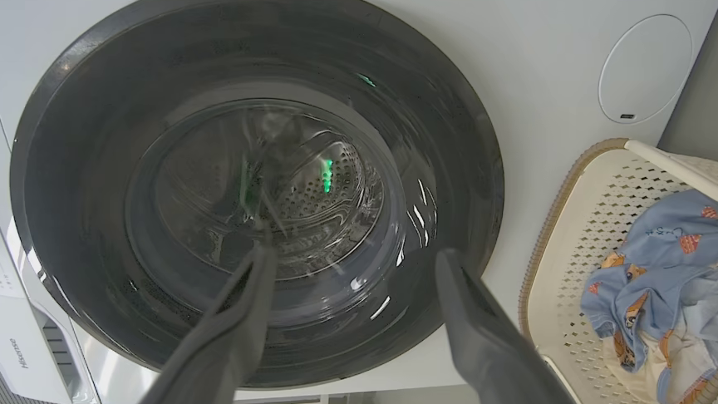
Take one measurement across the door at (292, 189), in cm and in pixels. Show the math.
Actual size: about 43.8 cm
Edges: (17, 129), (497, 234)
Apparent size = sqrt((497 - 17)^2 + (234 - 129)^2) = 491 px
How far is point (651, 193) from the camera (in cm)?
43.1
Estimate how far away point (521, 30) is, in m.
0.358
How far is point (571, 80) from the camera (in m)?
0.388
